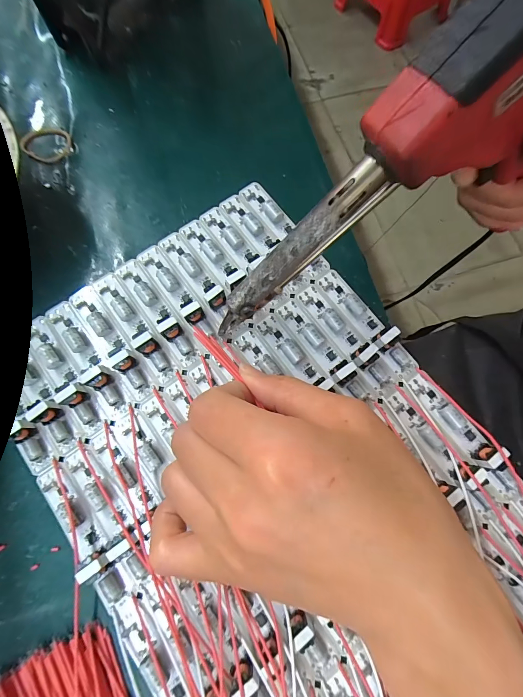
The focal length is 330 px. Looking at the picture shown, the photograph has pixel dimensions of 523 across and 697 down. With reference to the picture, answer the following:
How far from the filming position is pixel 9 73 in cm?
24.0

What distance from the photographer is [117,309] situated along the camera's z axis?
0.18 m

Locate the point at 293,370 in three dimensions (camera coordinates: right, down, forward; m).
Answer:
(0.017, 0.012, 0.180)

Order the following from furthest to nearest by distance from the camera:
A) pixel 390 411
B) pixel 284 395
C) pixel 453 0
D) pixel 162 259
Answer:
pixel 453 0 → pixel 162 259 → pixel 390 411 → pixel 284 395

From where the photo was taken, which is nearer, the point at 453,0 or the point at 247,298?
the point at 247,298

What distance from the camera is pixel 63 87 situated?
23.5 cm

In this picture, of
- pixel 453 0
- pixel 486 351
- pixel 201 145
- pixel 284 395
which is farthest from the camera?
pixel 453 0

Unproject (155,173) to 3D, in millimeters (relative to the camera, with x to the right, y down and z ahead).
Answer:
(-71, -117, 219)

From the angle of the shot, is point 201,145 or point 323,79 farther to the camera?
point 323,79

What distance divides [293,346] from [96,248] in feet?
0.45

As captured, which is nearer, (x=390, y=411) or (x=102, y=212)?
(x=390, y=411)

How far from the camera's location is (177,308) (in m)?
0.19

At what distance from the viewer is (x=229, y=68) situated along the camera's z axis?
243 mm

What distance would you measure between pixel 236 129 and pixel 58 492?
249 mm

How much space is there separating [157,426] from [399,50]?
1.77m

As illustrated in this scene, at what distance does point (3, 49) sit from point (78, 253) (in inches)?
7.72

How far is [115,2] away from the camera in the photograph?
0.23m

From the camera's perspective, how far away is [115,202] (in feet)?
0.69

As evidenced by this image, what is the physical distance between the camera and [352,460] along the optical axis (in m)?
0.10

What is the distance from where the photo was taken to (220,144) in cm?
22.7

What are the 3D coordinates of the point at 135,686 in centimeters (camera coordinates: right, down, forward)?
(-5.4, 14.6, 14.1)

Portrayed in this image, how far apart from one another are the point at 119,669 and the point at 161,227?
0.23 meters

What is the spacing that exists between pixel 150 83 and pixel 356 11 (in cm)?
174.9
